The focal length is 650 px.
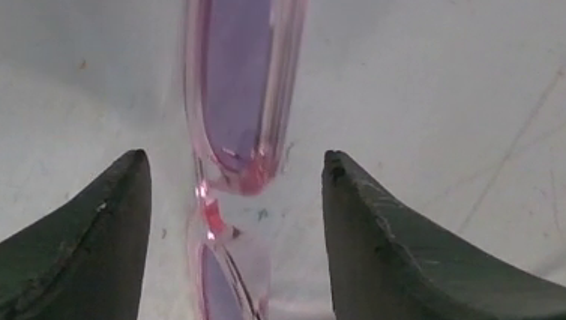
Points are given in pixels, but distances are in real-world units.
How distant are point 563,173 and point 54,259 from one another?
166 mm

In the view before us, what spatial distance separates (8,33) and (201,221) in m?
0.070

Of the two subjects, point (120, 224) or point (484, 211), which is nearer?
point (120, 224)

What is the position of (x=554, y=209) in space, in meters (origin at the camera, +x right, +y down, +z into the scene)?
(0.085, 0.015, 0.211)

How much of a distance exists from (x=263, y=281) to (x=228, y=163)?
1.65 inches

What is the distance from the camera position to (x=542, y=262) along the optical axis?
0.223 m

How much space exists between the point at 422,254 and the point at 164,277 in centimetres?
10.5

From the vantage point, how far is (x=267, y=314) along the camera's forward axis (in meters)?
0.197

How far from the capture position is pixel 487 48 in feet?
0.562

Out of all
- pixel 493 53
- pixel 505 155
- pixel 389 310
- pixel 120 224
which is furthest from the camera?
pixel 505 155

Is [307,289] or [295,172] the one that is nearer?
[295,172]

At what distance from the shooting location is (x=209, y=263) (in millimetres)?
182

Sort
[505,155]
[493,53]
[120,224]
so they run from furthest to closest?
[505,155], [493,53], [120,224]

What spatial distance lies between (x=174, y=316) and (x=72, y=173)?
56 millimetres

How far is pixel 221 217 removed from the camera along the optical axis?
0.575 feet

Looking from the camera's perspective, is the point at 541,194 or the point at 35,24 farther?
the point at 541,194

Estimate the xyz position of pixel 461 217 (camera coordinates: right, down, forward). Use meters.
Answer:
(0.053, 0.017, 0.201)

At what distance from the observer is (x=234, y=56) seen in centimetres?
15.2

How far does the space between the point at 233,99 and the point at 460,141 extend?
6.8 centimetres

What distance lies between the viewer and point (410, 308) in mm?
76

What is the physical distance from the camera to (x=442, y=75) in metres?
0.172

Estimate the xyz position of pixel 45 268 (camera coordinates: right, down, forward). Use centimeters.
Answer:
(-3.0, 1.4, 8.2)

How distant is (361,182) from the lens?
0.399ft
